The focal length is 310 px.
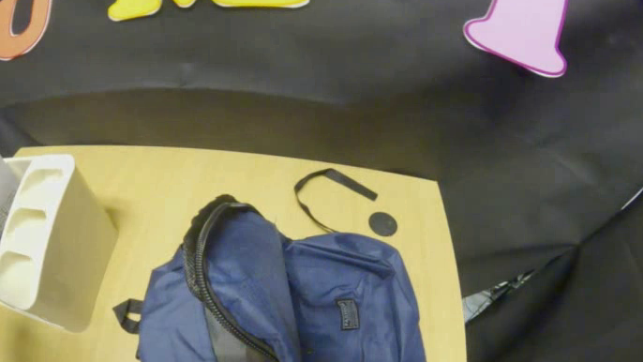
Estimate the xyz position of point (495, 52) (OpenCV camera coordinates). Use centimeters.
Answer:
(23.9, -21.9, 33.6)

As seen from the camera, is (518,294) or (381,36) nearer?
(381,36)

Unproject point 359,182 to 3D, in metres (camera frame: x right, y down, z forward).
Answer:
(0.078, 0.002, 0.621)

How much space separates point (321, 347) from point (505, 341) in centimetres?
79.1

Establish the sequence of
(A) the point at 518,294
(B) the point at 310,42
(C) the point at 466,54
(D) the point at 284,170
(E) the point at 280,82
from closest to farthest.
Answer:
(C) the point at 466,54, (B) the point at 310,42, (E) the point at 280,82, (D) the point at 284,170, (A) the point at 518,294

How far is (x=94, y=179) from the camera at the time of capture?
1.734 feet

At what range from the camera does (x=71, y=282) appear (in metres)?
0.29

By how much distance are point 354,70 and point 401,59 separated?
75 mm

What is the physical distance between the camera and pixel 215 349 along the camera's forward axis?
0.32 m

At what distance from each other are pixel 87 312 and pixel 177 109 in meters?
0.44

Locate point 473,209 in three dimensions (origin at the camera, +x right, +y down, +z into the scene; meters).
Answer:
(0.350, 0.058, 0.631)

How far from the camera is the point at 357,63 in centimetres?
43.1

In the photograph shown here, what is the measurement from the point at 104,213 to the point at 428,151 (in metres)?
0.60

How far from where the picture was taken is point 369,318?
0.37m

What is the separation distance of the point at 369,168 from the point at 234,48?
0.39 metres

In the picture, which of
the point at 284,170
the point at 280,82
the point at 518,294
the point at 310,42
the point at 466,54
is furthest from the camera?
the point at 518,294

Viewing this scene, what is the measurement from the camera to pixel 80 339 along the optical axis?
11.56 inches

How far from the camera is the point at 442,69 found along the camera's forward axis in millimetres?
406

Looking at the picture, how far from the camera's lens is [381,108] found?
1.626 feet

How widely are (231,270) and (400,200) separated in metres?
0.50

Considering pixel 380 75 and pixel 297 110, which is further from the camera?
pixel 297 110

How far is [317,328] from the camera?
13.62 inches

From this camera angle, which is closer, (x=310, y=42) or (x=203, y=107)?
(x=310, y=42)
